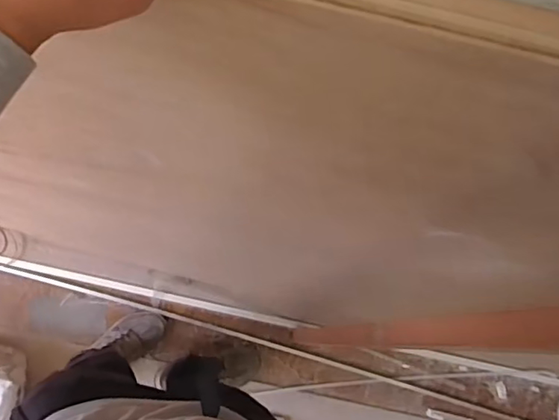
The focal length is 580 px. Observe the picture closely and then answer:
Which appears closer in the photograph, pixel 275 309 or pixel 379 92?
pixel 379 92

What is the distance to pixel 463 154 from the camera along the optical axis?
0.534m

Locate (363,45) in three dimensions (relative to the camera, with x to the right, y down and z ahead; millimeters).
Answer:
(53, -107, 397)

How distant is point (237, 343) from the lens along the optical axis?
4.910 ft

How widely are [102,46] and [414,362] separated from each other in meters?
1.320

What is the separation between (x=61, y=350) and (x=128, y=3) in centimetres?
130.7

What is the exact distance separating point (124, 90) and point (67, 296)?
42.23 inches

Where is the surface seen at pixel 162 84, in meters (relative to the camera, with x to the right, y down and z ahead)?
(-0.102, -0.107, 0.492)

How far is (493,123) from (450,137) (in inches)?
1.58

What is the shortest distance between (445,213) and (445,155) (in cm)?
17.9

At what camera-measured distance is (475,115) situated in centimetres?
46.4

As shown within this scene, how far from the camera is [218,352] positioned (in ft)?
4.792

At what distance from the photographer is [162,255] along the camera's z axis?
1.462 meters

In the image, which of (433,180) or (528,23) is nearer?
(528,23)

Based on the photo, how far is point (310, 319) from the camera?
1483 mm

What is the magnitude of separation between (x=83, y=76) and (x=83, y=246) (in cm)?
101.7

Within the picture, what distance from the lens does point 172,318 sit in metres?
1.470

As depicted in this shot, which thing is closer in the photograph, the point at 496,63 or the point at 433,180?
the point at 496,63

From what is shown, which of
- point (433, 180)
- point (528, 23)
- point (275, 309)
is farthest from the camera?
point (275, 309)

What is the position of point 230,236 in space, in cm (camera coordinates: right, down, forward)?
(-13.0, 6.9, 147.8)

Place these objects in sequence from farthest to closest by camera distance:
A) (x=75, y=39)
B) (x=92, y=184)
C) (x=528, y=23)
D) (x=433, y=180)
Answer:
(x=92, y=184), (x=433, y=180), (x=75, y=39), (x=528, y=23)

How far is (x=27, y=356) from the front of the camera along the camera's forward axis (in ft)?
4.629

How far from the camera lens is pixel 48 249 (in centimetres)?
141.7
